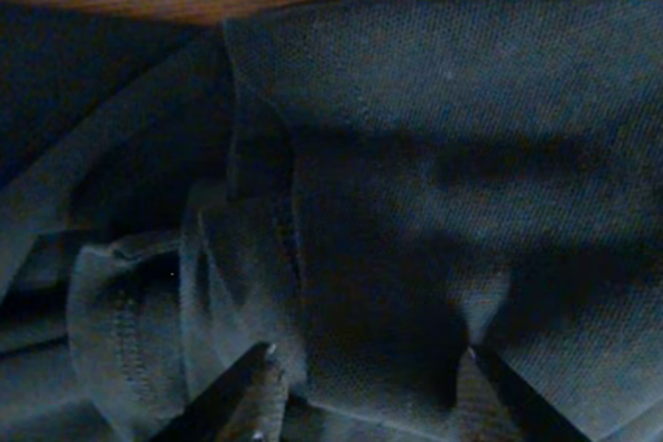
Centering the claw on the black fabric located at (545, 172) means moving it 3.5 centimeters to the right and 3.2 centimeters up.
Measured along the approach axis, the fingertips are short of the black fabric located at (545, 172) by 2.0 centimeters.
